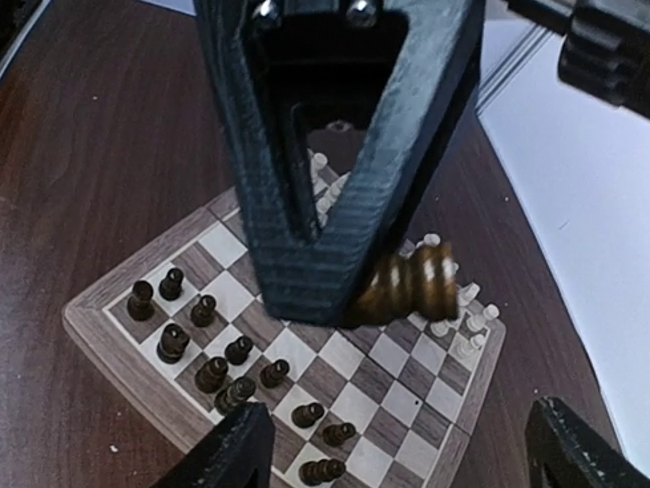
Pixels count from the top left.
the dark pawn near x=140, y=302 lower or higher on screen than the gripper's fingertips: higher
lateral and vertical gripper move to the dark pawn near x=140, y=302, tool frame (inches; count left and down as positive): +6.2, +3.0
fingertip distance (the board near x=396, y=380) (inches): 10.3
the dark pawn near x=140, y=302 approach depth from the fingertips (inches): 5.1
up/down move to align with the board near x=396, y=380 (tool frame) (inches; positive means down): +7.4
